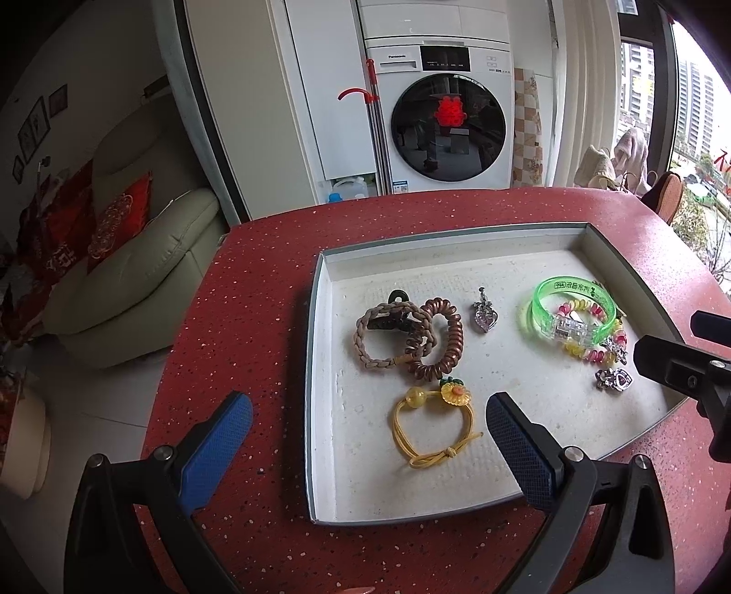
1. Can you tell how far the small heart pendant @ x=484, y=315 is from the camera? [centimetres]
20.6
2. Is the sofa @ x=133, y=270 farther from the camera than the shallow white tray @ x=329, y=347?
Yes.
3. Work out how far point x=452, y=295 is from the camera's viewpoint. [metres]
0.233
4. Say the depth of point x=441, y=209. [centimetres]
34.4
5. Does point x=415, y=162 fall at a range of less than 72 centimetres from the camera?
No.
